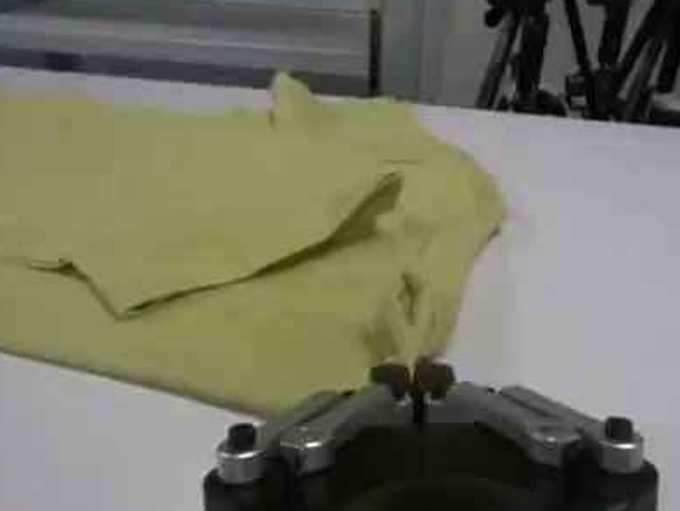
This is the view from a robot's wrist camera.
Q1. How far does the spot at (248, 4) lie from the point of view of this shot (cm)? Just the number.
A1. 135.1

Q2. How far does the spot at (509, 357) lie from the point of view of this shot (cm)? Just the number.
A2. 25.1

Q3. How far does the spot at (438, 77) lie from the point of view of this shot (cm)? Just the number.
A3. 141.6

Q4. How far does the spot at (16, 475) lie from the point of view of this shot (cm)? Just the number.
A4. 20.9

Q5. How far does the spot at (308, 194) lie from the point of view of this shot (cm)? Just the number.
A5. 38.0

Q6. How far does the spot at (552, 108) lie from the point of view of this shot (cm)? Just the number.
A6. 102.0

